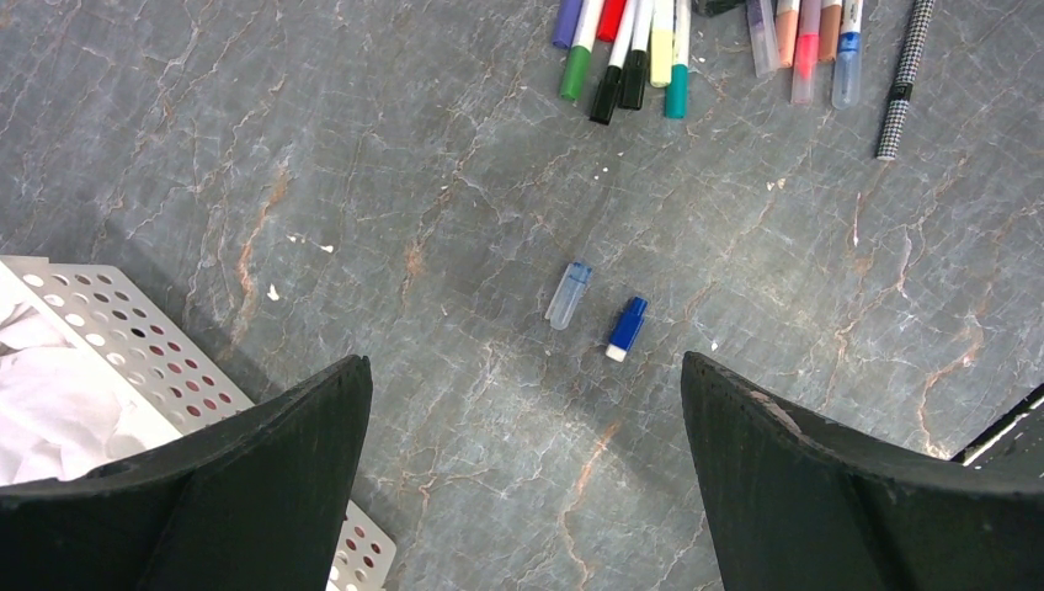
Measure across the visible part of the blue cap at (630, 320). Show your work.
Real span ≈ 4.1 cm
Edge pixels: (613, 359), (641, 298)
Span in the image = √((641 − 613)² + (359 − 298)²) = 67 px
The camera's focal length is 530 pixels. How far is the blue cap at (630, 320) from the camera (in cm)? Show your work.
Distance from the camera = focal length × real span / span in the image = 530 × 4.1 / 67 = 32.4 cm
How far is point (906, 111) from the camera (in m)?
0.33
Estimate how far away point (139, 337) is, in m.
0.31
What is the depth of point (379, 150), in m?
0.34
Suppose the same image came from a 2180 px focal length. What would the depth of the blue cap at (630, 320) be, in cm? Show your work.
Distance from the camera = focal length × real span / span in the image = 2180 × 4.1 / 67 = 133.4 cm
